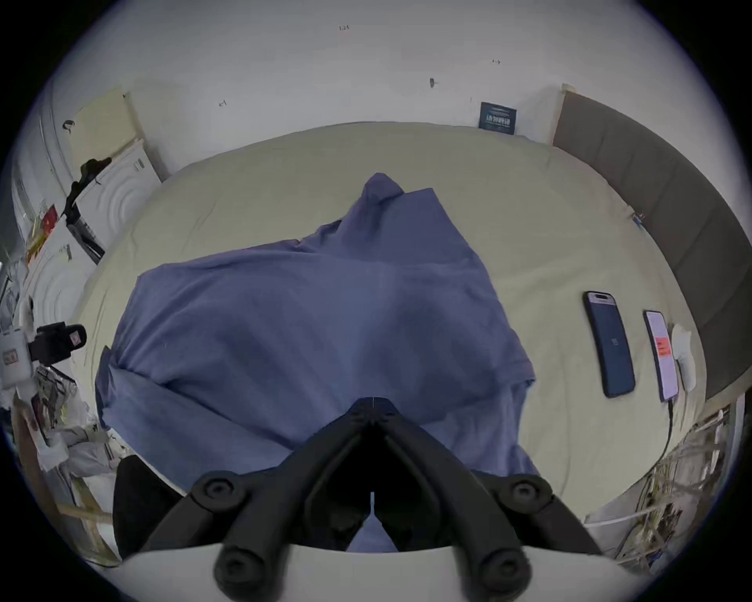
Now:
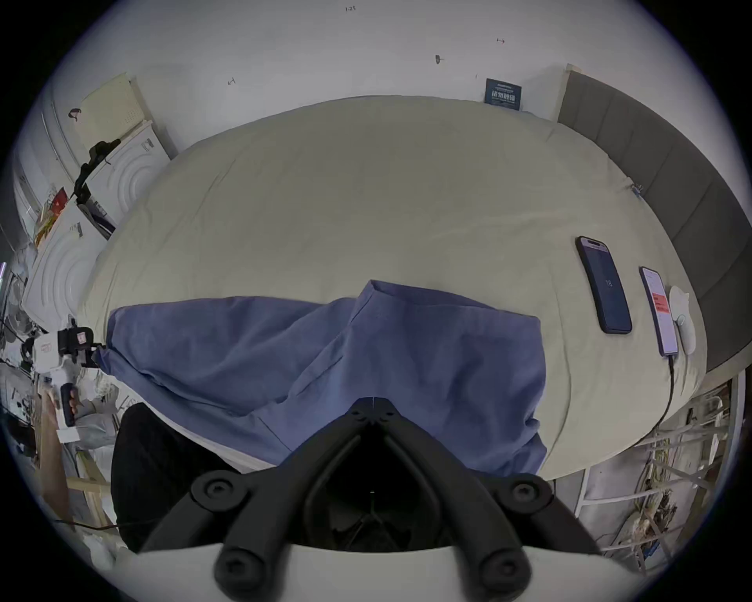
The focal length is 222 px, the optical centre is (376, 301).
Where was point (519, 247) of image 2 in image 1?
[527, 315]
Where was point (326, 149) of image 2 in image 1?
[315, 187]
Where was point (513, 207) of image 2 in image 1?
[520, 263]
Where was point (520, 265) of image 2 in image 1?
[527, 338]
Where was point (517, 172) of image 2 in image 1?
[522, 215]
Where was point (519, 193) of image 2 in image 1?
[526, 244]
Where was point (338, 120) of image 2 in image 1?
[329, 151]
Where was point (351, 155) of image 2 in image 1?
[341, 198]
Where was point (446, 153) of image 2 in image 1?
[446, 194]
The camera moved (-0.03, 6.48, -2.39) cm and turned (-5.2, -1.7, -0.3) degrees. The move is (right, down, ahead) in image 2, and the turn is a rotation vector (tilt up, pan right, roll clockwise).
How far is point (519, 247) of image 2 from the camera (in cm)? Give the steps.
Match in image 1: (527, 315)
Lens distortion: too large to triangulate
Depth ~ 23.6 cm
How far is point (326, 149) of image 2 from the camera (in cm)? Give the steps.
Match in image 1: (315, 187)
Lens distortion: too large to triangulate
Depth ~ 38.3 cm
